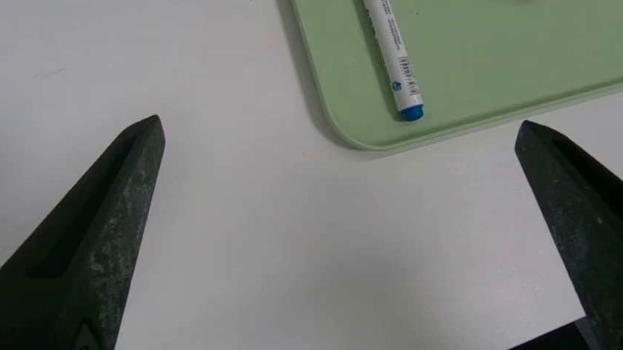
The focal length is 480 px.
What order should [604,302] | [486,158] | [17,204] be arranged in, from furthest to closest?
[486,158], [17,204], [604,302]

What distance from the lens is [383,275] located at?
295 millimetres

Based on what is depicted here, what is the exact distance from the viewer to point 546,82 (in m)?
0.341

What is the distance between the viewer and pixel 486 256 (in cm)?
31.4

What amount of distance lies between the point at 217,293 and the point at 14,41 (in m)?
0.184

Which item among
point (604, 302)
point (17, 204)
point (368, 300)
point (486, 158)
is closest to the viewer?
point (604, 302)

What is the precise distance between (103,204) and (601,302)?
0.322ft

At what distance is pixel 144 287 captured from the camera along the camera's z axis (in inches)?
10.31

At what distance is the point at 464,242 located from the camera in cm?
31.1

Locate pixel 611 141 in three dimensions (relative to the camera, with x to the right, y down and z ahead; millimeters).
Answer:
(220, -25, 349)

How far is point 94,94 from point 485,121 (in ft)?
0.796

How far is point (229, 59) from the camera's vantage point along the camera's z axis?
28.9cm

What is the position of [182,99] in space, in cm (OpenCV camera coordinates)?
(-7.7, -4.5, 27.9)

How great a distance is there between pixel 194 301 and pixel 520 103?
25.3cm

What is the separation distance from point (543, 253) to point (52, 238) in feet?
1.039

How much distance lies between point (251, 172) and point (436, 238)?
0.408 ft

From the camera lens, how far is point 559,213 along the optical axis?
108mm

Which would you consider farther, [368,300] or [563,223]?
[368,300]

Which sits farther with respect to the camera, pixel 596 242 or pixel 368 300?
pixel 368 300

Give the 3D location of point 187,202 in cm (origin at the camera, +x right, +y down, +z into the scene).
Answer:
(-7.1, 1.5, 27.3)

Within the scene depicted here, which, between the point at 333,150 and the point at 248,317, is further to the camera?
the point at 333,150

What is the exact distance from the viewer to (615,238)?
8.8 centimetres

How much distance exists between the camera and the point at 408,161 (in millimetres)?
309
